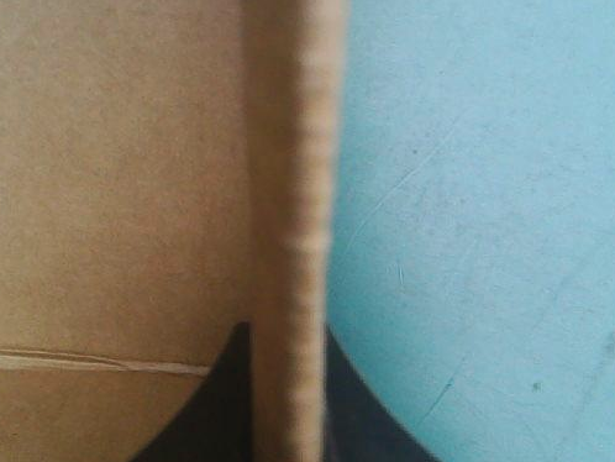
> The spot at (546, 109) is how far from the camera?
28.4 centimetres from the camera.
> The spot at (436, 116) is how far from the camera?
28.6 centimetres from the camera.
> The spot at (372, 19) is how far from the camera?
28.9 centimetres from the camera.
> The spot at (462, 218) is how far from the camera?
28.4 centimetres from the camera.
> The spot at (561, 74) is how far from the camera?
28.5 centimetres from the camera.
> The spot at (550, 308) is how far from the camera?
28.0 centimetres from the camera.
